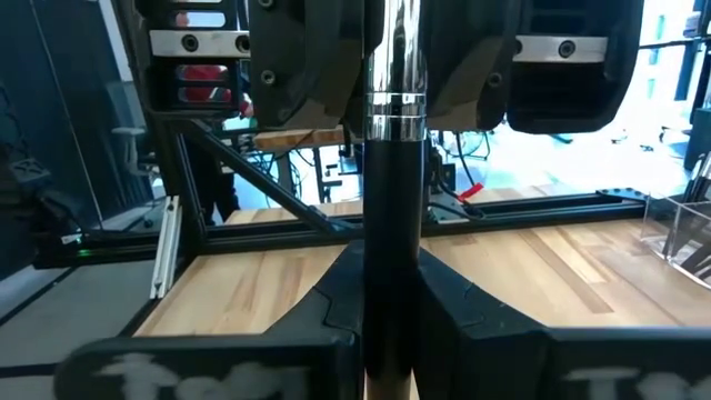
Input: Is the dark handle at pixel <391, 256> within a radius of 4cm around the gripper fingertips? Return a boolean.
Output: true
